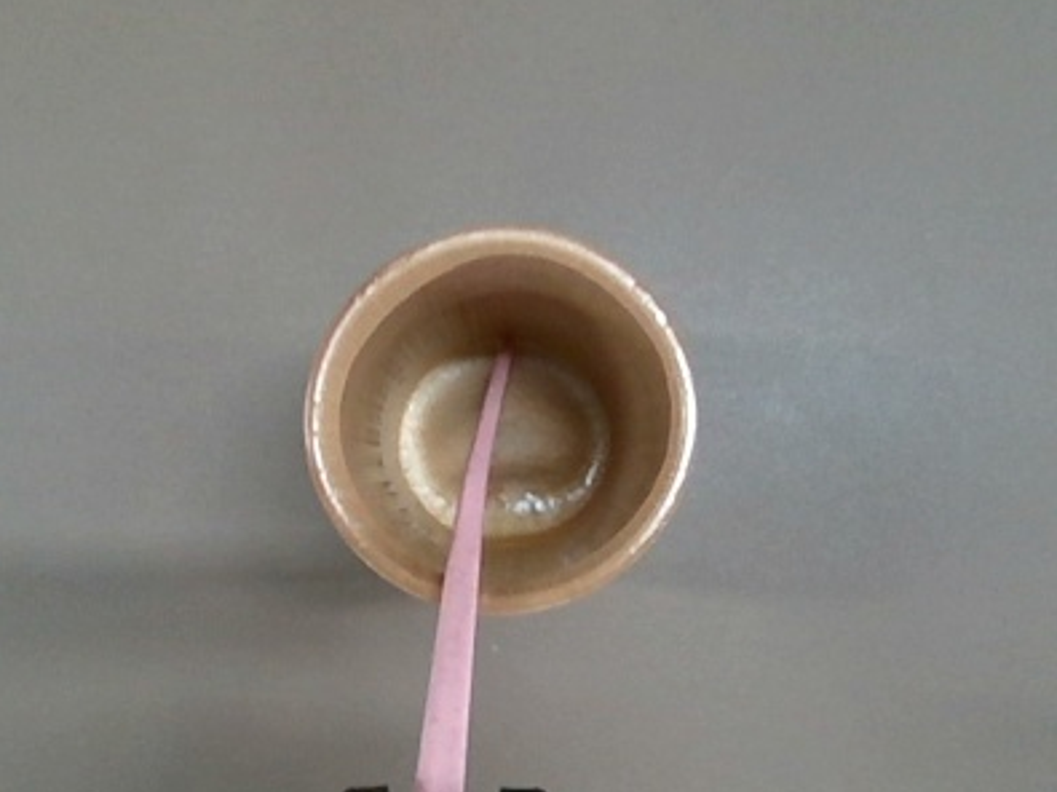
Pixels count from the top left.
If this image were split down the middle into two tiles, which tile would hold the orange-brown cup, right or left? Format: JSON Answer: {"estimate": "left"}
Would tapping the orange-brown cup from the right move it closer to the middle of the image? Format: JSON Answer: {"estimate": "no"}
